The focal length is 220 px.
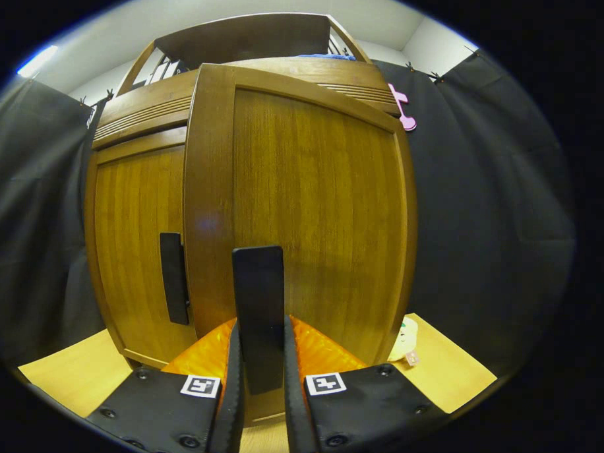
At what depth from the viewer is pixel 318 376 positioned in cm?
7.2

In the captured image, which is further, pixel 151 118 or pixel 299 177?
pixel 151 118

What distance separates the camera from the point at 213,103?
0.135 meters

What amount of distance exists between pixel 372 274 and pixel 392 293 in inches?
2.66

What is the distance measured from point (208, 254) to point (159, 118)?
0.289 metres

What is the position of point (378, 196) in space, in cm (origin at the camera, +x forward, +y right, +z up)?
(24.1, 9.4, 4.0)

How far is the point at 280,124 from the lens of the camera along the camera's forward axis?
17.5 cm

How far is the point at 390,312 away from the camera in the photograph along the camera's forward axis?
0.277m

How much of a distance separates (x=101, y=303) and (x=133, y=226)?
0.220 meters

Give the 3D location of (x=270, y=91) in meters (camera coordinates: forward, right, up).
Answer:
(0.165, -0.022, 0.148)

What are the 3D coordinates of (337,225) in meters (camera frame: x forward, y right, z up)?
(0.211, 0.036, 0.001)

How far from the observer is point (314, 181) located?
19.5 cm

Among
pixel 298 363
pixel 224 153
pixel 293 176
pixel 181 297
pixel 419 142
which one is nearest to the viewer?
pixel 298 363

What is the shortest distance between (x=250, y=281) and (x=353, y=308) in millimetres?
166

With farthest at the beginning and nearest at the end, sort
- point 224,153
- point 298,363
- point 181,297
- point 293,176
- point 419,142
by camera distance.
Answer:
point 419,142, point 181,297, point 293,176, point 224,153, point 298,363

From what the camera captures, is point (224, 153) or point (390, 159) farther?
point (390, 159)

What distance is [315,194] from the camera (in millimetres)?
196

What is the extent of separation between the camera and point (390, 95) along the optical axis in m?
0.264

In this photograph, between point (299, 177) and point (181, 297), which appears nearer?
point (299, 177)

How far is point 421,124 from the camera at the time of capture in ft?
2.429

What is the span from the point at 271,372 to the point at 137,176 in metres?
0.340

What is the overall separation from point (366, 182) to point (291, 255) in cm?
12.7

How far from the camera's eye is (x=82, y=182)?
22.81 inches
